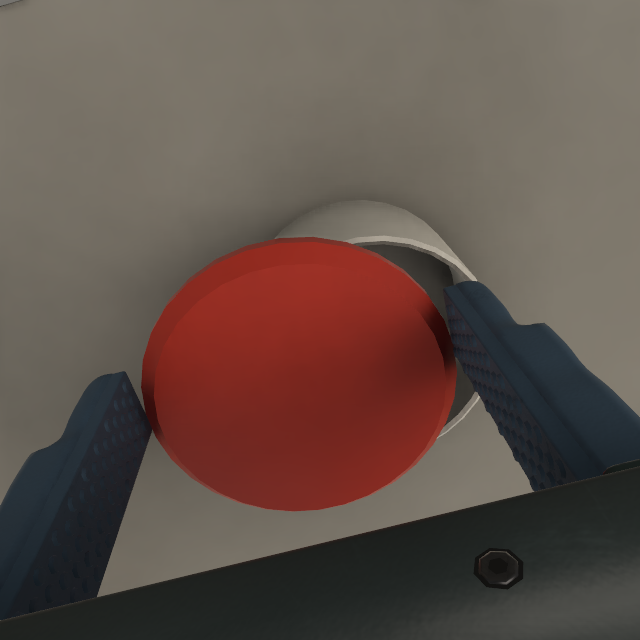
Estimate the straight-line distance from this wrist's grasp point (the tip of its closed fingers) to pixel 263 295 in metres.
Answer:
0.025

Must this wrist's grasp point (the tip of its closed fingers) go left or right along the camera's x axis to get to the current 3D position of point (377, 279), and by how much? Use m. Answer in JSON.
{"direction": "right", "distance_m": 0.021}

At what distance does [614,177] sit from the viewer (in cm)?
19.2

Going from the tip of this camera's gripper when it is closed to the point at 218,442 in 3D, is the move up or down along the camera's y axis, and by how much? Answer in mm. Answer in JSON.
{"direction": "down", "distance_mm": 22}

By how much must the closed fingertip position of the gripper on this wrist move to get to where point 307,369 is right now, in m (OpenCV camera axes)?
(0.004, 0.002, -0.008)

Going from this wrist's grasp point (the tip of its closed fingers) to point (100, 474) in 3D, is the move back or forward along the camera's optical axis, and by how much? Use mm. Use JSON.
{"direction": "back", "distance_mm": 30}

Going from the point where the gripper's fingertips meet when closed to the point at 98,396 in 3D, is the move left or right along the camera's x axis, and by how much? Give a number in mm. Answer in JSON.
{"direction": "left", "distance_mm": 46}

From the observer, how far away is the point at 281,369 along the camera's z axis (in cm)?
14.4

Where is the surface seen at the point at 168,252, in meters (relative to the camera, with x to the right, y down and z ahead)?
(-0.051, -0.023, 0.192)

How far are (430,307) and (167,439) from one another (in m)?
0.077

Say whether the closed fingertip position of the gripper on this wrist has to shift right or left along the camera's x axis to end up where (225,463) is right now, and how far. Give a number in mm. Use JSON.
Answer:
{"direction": "left", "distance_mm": 18}

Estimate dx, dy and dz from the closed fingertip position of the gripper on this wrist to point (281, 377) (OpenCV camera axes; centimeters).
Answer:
(-0.2, 0.4, -0.7)

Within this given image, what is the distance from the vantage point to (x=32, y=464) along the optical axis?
0.387 ft

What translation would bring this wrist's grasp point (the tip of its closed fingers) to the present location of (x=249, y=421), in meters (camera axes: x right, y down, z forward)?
(-0.011, 0.016, -0.002)

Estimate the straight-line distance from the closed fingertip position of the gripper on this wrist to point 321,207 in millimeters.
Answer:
61

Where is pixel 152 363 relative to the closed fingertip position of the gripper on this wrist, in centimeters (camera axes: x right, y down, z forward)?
(-3.4, 0.0, -1.0)

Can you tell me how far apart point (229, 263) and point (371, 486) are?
3.01 inches

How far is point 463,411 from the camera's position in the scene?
0.179m

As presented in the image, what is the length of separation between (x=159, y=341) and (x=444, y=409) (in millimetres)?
77

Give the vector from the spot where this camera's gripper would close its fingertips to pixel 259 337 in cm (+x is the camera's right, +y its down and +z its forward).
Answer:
(-0.7, -0.7, -1.2)
